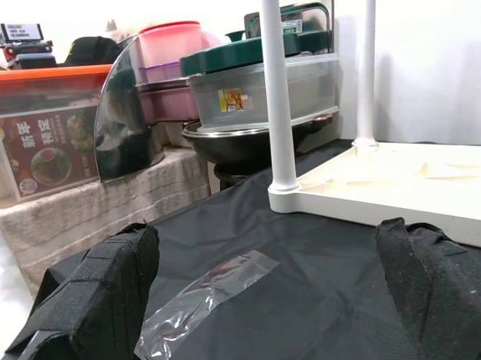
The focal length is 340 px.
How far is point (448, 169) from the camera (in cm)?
56.2
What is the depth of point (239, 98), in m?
0.81
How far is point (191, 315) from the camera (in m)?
0.33
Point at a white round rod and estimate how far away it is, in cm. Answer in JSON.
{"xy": [283, 159], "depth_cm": 51.1}
